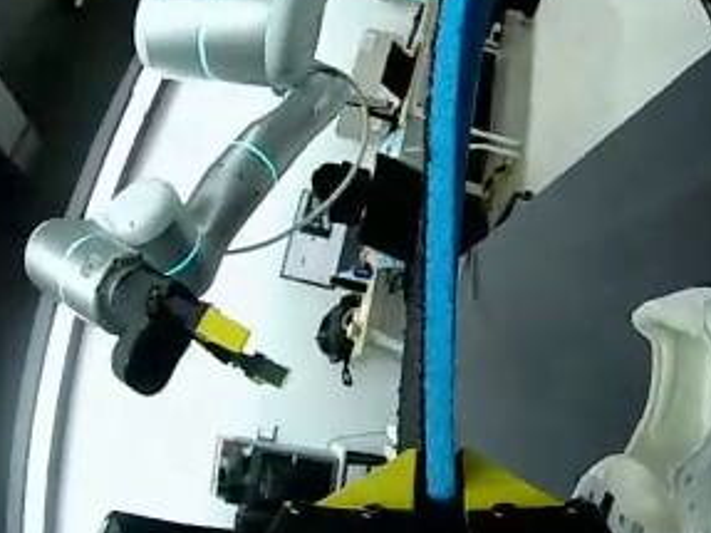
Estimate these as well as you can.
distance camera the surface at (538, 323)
68.6 cm
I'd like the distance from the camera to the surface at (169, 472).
292.9 cm
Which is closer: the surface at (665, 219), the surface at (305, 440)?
The surface at (665, 219)
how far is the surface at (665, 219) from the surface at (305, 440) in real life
291.4 cm
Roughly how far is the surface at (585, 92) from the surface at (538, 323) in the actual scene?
203.1 cm
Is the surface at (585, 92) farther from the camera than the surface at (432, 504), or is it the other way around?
The surface at (585, 92)
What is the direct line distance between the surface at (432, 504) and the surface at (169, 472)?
330.6 cm
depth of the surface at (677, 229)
42.0 cm
